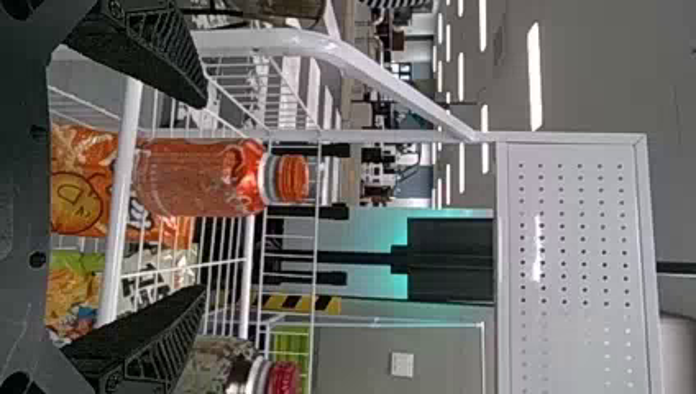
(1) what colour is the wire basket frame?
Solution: white
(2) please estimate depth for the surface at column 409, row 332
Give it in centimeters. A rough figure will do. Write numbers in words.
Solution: two hundred one centimetres
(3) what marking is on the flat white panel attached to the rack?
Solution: rows of small dark holes
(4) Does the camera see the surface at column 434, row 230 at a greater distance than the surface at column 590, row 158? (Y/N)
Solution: Y
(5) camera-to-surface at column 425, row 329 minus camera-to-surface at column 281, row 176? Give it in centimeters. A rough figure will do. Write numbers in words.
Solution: one hundred seventy-two centimetres
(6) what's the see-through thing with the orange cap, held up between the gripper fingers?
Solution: it's a plastic bottle with an orange drink or label.
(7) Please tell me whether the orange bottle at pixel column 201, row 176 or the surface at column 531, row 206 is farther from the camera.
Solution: the surface at column 531, row 206
